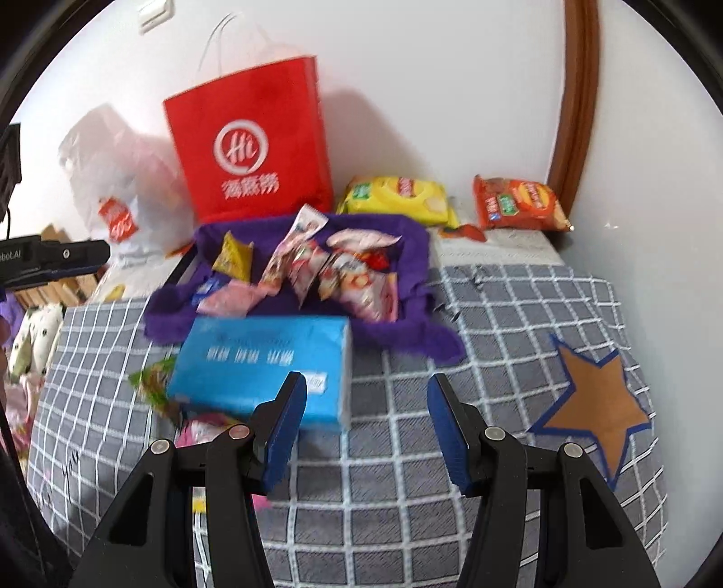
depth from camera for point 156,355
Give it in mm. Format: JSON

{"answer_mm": 268}

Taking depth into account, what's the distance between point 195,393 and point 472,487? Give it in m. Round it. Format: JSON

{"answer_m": 0.21}

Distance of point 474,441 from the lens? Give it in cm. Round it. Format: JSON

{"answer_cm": 7}

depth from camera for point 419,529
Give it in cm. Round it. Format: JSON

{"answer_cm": 16}

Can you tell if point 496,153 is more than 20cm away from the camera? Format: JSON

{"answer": true}

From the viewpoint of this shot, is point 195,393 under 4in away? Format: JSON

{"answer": false}

